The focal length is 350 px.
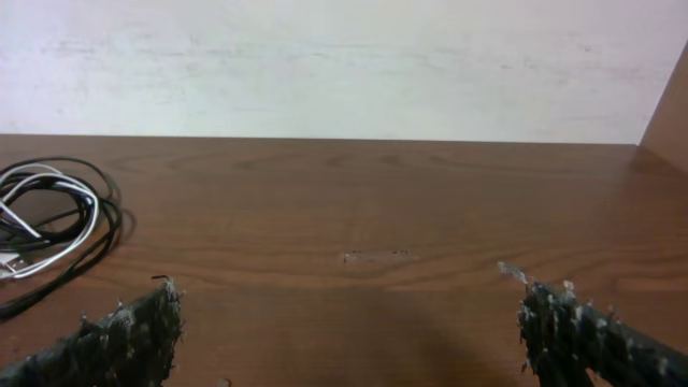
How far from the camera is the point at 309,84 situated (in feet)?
1.88

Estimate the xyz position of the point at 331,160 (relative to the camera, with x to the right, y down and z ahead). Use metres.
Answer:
(-0.014, -0.048, 0.548)

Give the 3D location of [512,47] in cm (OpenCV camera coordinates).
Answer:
(27.1, -22.7, 54.7)

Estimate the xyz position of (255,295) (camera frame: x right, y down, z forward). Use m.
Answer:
(-0.077, 0.093, 0.314)

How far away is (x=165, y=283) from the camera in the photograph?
0.32 metres

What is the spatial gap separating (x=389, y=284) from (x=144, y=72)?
1.680ft

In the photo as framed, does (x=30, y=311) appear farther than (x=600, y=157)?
No

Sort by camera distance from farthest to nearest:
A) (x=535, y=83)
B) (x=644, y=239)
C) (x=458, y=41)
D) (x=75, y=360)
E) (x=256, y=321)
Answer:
(x=535, y=83), (x=458, y=41), (x=644, y=239), (x=256, y=321), (x=75, y=360)

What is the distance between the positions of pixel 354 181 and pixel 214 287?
0.24 meters

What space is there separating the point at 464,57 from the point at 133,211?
0.53m

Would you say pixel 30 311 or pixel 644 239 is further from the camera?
pixel 644 239

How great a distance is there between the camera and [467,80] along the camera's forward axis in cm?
57.2

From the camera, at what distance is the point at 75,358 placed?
0.212 feet

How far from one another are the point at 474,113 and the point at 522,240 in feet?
0.94

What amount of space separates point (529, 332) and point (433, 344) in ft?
0.69

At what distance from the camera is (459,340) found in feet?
0.92

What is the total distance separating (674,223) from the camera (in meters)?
0.43

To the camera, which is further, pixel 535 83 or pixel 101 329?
pixel 535 83

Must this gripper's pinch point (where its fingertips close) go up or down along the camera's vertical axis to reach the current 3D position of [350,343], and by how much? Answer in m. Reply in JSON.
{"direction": "down", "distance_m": 0.085}

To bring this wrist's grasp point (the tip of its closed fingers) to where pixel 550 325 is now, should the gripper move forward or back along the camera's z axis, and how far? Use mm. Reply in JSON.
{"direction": "back", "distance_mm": 18}

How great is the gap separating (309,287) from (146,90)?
461mm

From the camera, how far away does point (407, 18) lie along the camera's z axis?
524 millimetres

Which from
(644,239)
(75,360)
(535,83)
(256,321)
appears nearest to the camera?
(75,360)

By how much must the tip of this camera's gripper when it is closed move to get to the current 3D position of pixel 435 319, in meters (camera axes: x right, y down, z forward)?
(0.081, 0.074, 0.201)

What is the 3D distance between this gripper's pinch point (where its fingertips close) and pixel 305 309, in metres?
0.22

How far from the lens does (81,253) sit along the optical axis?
354 mm

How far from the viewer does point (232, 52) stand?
544 millimetres
